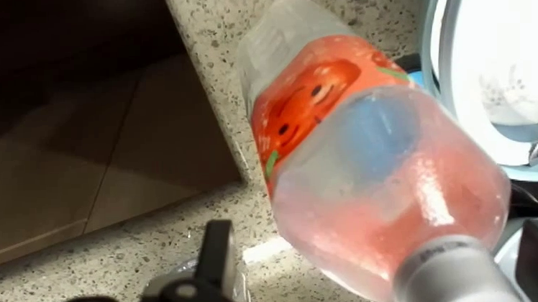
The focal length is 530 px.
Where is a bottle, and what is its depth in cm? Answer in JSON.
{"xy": [388, 188], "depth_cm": 17.2}
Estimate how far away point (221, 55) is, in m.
0.403
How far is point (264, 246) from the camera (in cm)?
48.8
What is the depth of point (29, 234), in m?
0.588
